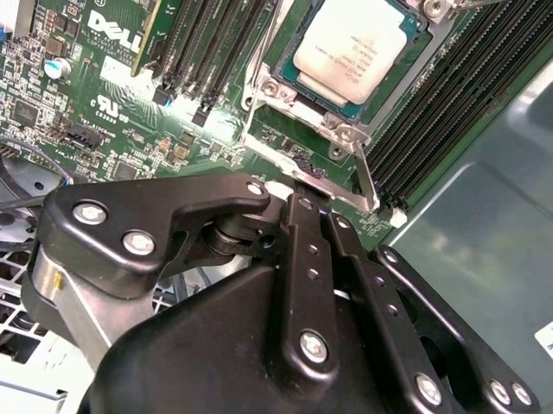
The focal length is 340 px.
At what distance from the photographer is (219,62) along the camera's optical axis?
16.8 cm

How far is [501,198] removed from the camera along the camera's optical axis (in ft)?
0.533

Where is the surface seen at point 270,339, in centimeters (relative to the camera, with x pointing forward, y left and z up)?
(6.6, 0.1, -2.6)

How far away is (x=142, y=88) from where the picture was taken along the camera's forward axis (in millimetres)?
177

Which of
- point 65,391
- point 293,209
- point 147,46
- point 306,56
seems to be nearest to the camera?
point 293,209

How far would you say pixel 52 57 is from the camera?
0.552ft

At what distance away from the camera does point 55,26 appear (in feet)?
0.526

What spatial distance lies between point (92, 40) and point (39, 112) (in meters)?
0.052

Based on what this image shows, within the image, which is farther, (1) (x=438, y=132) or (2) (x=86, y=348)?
(1) (x=438, y=132)

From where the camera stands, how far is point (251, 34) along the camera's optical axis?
162 mm

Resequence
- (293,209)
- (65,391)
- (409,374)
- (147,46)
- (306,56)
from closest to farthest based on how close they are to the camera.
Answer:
(409,374) → (293,209) → (147,46) → (306,56) → (65,391)

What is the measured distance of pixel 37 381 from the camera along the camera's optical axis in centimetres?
17.7

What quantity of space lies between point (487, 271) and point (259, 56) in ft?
0.478

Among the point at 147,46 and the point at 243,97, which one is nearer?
the point at 147,46

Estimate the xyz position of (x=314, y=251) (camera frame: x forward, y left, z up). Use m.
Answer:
(0.095, -0.011, -0.013)

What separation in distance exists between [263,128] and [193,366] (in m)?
0.150

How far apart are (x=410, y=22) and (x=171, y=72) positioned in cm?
11.5

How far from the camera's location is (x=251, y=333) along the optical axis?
0.220 ft

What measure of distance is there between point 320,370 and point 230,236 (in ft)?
0.198

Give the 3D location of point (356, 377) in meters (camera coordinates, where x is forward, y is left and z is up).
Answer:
(0.070, -0.017, -0.035)

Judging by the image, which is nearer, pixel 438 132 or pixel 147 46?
pixel 147 46

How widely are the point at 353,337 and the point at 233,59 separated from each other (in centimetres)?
14.1

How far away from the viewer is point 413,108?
0.592ft
